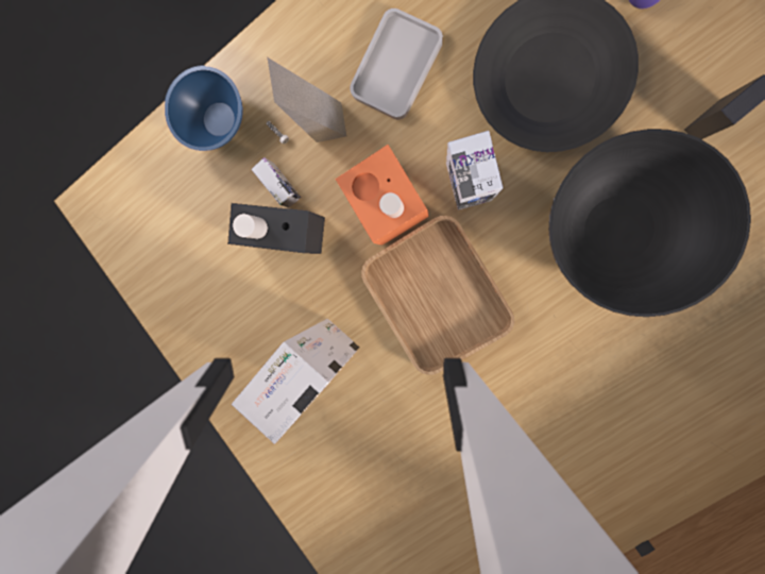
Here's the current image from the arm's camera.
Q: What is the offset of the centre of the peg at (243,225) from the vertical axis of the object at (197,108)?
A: Approximately 16.3 centimetres.
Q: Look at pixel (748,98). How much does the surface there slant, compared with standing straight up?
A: Approximately 90 degrees.
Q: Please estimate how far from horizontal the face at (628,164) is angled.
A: Approximately 48 degrees.
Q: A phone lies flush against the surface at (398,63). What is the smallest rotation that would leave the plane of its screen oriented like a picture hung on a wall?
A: Approximately 90 degrees.
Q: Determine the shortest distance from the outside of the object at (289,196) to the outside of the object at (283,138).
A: Approximately 2.6 centimetres.
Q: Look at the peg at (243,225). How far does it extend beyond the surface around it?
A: Approximately 3.3 centimetres.
